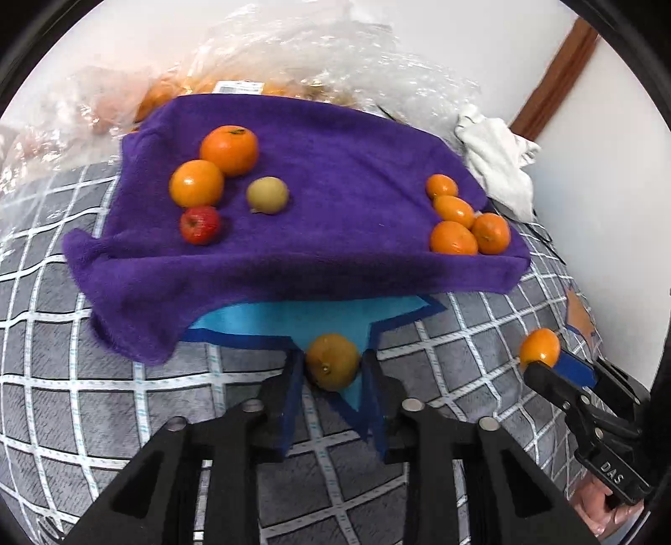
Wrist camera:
<question>Suppose someone at the camera is told the yellowish fruit at (331,358) is leftward of the small red fruit at (199,224). Were they told the truth?</question>
<answer>No.</answer>
<question>After spinning the image a full circle, would the small red fruit at (199,224) lie left or right of centre?</question>
<answer>Left.</answer>
